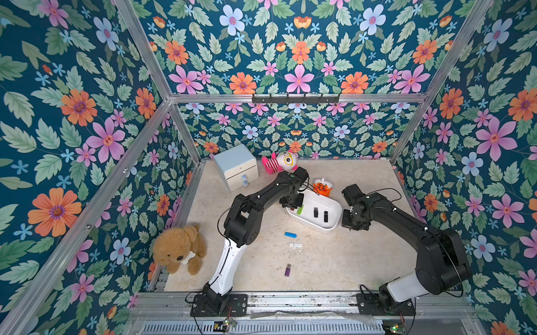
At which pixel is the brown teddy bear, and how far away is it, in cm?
(172, 247), 69.9 cm
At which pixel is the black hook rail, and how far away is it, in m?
(287, 100), 0.941 m
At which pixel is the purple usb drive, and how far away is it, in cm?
(287, 272), 82.8 cm
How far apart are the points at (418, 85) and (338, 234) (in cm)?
76.8
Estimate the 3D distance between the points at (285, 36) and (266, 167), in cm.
60.7
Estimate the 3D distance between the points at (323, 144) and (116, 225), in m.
1.00
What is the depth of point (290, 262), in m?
0.85
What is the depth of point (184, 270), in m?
0.83
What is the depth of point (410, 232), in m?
0.51
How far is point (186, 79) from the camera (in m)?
0.89
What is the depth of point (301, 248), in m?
0.89
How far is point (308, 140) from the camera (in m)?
1.17
